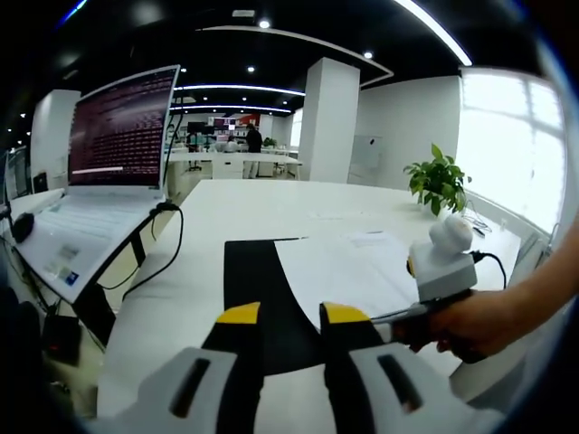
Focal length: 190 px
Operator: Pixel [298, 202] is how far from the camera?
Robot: 76.5 cm
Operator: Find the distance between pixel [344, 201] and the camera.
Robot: 87.2 cm
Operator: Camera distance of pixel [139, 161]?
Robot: 24.3 cm
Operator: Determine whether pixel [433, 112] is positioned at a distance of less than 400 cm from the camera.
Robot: Yes
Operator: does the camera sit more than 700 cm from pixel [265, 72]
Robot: No
